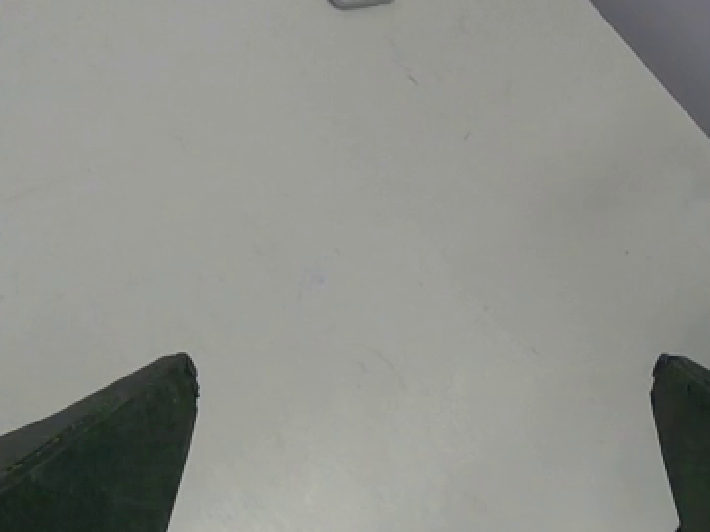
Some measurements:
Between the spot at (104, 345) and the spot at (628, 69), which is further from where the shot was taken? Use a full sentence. Between the spot at (628, 69) and the spot at (104, 345), the more distant from the lens is the spot at (628, 69).
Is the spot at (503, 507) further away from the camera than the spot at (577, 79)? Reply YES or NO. NO
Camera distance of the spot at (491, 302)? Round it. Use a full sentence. The distance between the camera and the spot at (491, 302) comes out to 23 inches.
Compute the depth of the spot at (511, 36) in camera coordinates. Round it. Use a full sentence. The z-distance from the camera to the spot at (511, 36) is 29 inches.
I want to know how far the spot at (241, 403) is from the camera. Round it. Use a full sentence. Looking through the camera, the spot at (241, 403) is about 19 inches away.
